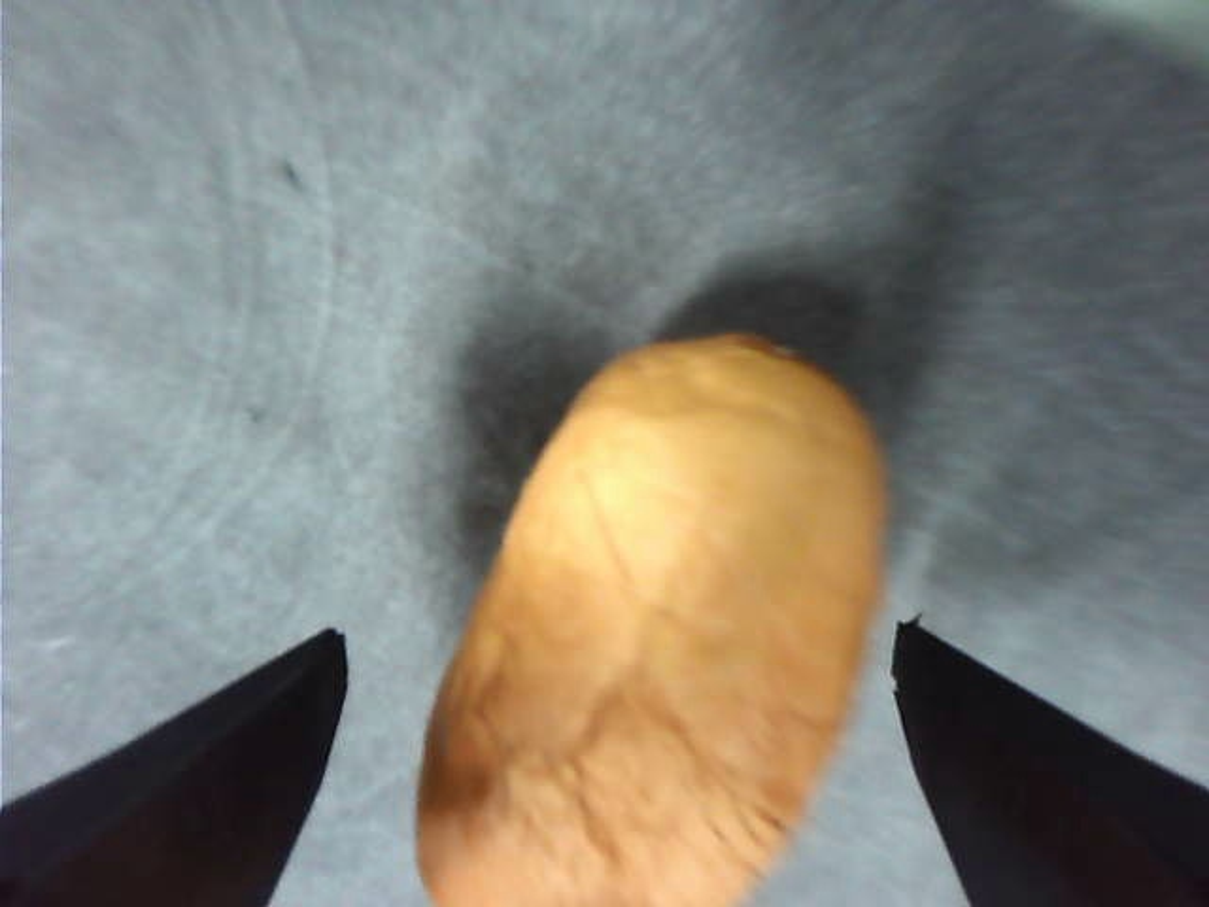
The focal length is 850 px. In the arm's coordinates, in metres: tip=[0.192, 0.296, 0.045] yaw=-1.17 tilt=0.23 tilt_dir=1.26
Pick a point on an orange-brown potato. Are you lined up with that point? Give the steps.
Orange-brown potato: at (662, 645)
Spot straight below the gripper: (626, 655)
Offset right in the picture ~ 0.008 m
Offset up in the picture ~ 0.013 m
Picture right, in the arm's axes = (cos(yaw), sin(yaw)) = (cos(-1.17), sin(-1.17)) = (0.390, -0.921)
Picture up, in the arm's axes = (-sin(yaw), cos(yaw)) = (0.921, 0.390)
Move = offset right * picture right + offset up * picture up = 0.008 * (0.390, -0.921) + 0.013 * (0.921, 0.390) = (0.015, -0.002) m
New position = tip + move = (0.192, 0.296) + (0.015, -0.002) = (0.207, 0.294) m
Length of the move = sqrt(0.015**2 + (-0.002)**2) = 0.015 m
Lined up (within 0.02 m)? 0.015 < 0.02, so yes
